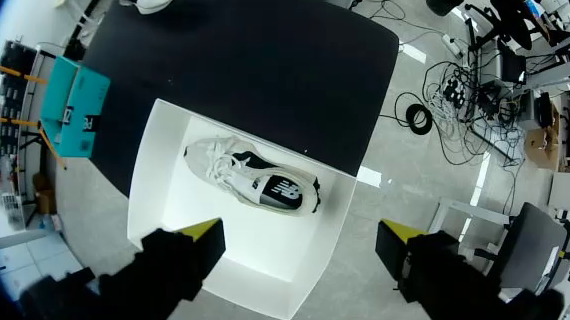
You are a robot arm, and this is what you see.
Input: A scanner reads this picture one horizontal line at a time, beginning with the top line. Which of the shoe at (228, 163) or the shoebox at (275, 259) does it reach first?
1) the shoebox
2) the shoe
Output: 2
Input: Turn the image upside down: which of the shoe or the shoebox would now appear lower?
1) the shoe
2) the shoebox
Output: 1
